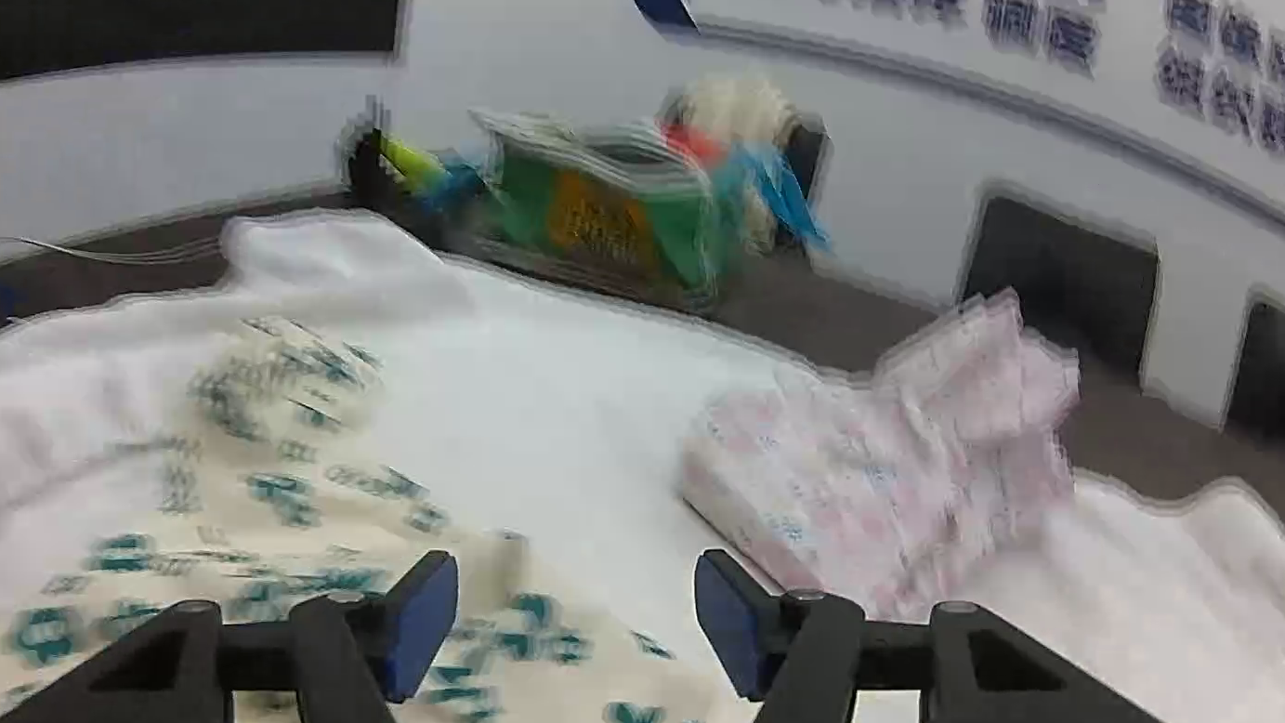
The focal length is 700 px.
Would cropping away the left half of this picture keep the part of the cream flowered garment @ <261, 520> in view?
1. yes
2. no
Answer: 2
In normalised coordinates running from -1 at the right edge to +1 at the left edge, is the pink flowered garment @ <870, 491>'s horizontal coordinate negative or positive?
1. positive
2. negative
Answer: 2
